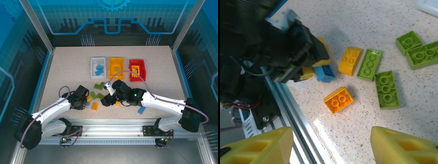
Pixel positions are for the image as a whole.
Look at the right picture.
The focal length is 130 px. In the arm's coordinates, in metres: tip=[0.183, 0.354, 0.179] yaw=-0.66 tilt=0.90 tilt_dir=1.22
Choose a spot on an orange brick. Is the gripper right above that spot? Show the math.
Orange brick: at (338, 99)
Spot straight below the gripper: (365, 135)
Offset right in the image ≈ -0.038 m
Offset up in the image ≈ 0.063 m
Image right, in the arm's axes = (cos(yaw), sin(yaw)) = (cos(-0.66), sin(-0.66)) = (0.790, -0.613)
Image up, in the arm's axes = (-sin(yaw), cos(yaw)) = (0.613, 0.790)
Move = offset right · image right + offset up · image up = -0.038 · (0.790, -0.613) + 0.063 · (0.613, 0.790) = (0.009, 0.073) m
New position = tip + move = (0.183, 0.354) + (0.009, 0.073) = (0.192, 0.427) m
Distance to move = √(0.009² + 0.073²) = 0.074 m
Lined up (within 0.02 m)? 0.074 ≥ 0.02, so no
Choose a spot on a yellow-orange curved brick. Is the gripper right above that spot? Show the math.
Yellow-orange curved brick: at (350, 61)
Spot straight below the gripper: (365, 135)
Offset right in the image ≈ -0.012 m
Offset up in the image ≈ 0.141 m
Image right, in the arm's axes = (cos(yaw), sin(yaw)) = (cos(-0.66), sin(-0.66)) = (0.790, -0.613)
Image up, in the arm's axes = (-sin(yaw), cos(yaw)) = (0.613, 0.790)
Move = offset right · image right + offset up · image up = -0.012 · (0.790, -0.613) + 0.141 · (0.613, 0.790) = (0.077, 0.119) m
New position = tip + move = (0.183, 0.354) + (0.077, 0.119) = (0.260, 0.473) m
Distance to move = √(0.077² + 0.119²) = 0.142 m
Lined up (within 0.02 m)? 0.142 ≥ 0.02, so no
